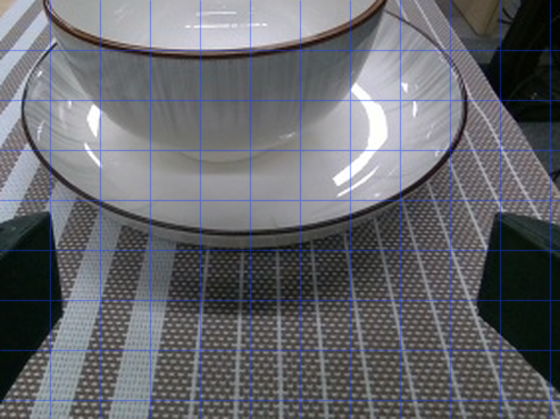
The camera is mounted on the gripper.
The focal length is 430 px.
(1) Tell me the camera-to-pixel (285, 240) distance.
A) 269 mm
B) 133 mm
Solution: B
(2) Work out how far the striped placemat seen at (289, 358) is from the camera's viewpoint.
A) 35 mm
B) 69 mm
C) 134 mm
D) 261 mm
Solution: C
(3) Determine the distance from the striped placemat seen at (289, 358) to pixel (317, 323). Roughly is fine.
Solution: 15 mm
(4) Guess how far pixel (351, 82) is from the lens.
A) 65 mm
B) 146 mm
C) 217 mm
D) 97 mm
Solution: B
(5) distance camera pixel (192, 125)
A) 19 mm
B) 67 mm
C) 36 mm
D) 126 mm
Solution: D
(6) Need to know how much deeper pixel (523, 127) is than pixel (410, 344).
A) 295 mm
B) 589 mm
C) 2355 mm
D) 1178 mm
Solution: D
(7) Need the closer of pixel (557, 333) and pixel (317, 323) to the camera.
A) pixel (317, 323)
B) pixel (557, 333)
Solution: B
